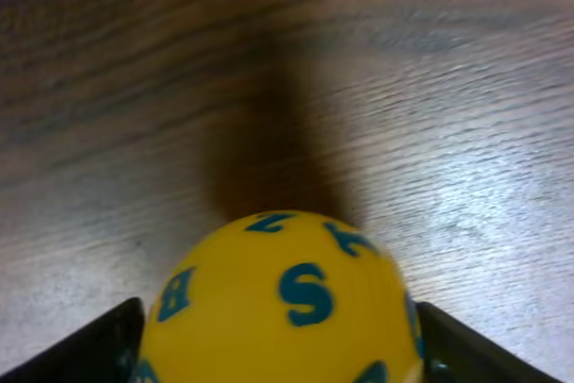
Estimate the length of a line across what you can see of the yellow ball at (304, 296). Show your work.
Real size ≈ 5.7 cm
Opposite edges: (159, 296), (407, 296)
Apparent size = 407 − 159 = 248 px
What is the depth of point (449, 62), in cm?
8.6
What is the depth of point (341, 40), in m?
0.083
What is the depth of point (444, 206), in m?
0.106
